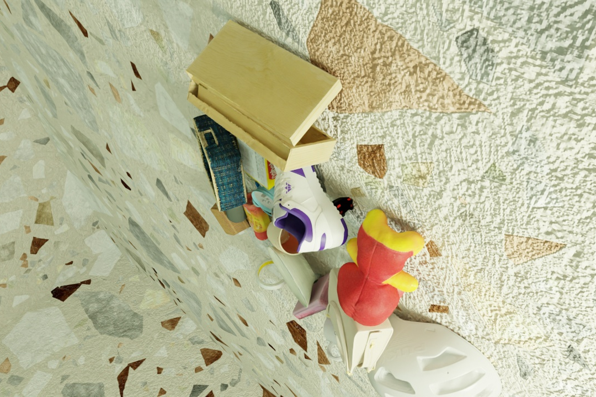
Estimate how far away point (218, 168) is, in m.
1.099
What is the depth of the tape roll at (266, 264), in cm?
140.1
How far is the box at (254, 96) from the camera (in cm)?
84.8
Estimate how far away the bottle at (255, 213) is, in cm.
128.3
